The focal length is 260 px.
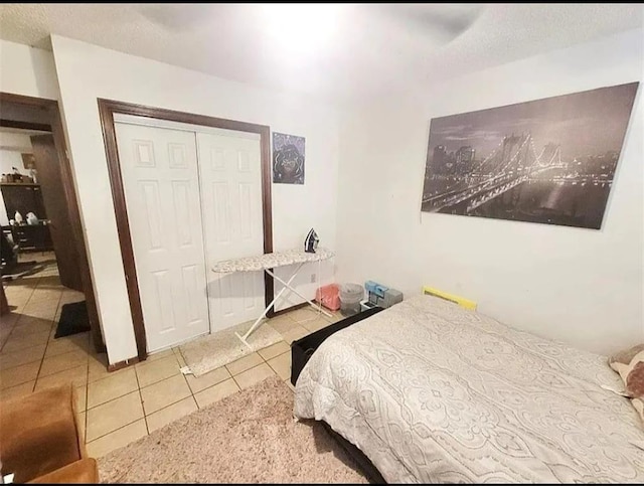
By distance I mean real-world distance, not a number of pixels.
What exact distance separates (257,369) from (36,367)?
1.75m

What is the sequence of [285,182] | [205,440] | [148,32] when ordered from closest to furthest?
[205,440] < [148,32] < [285,182]

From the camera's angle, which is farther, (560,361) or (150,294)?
(150,294)

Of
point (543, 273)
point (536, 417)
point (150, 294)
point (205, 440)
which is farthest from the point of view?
point (150, 294)

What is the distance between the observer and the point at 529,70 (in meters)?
1.66

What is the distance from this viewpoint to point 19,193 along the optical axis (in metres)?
4.76

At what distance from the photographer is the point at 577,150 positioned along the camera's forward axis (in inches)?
60.1

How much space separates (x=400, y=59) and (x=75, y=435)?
238 centimetres

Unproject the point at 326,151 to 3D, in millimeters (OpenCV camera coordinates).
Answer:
(51, -1036, 2902)

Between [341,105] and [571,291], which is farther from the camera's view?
[341,105]

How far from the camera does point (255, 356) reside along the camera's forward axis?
2248 mm

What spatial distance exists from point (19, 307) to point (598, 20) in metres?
5.50

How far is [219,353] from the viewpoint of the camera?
2254 millimetres

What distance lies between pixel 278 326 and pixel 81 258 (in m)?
1.76

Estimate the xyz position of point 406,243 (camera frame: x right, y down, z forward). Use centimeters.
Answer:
(82, 0, 249)

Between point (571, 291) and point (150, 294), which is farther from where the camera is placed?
point (150, 294)

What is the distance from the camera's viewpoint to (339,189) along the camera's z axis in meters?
3.07

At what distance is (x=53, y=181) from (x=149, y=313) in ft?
8.48

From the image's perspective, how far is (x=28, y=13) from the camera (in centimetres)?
126

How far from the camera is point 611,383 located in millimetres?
1276

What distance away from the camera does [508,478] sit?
2.56 ft

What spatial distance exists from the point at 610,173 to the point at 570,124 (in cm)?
36

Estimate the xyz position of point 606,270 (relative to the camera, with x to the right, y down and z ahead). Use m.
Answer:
(1.67, 0.16, 1.51)
